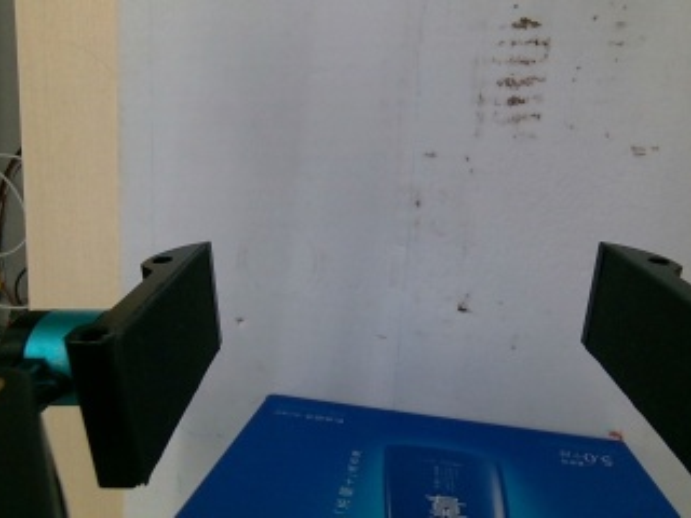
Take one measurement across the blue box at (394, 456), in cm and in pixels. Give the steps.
True size ~ 25.0 cm
Opposite edges: (223, 456), (631, 456)
Size in pixels = 631 - 223 = 408 px
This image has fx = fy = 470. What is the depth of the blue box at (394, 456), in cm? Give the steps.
Depth = focal length * true size / size in pixels = 470 * 25.0 / 408 = 28.8 cm
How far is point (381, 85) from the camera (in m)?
0.295
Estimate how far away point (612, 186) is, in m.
0.287
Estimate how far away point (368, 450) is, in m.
0.278
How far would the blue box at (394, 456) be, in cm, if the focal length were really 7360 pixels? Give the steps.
Depth = focal length * true size / size in pixels = 7360 * 25.0 / 408 = 451.0 cm
